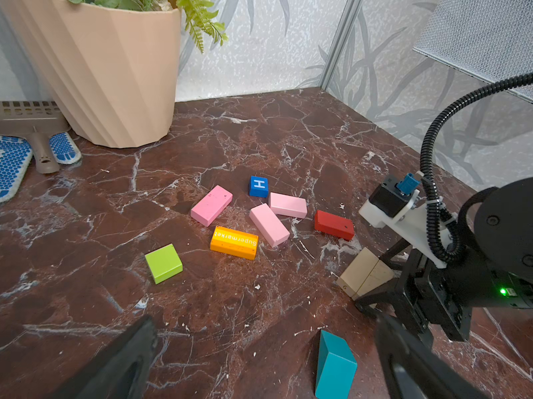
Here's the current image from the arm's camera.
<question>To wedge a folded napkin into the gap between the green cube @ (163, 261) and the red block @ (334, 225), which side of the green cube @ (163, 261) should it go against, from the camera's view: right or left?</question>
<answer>right</answer>
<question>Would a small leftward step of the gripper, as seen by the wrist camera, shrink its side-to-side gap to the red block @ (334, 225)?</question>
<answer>no</answer>
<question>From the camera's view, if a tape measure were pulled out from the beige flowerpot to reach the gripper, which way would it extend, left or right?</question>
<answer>right</answer>
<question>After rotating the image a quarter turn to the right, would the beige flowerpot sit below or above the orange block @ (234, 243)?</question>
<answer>above</answer>
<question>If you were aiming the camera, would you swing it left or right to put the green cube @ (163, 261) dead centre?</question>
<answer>left</answer>
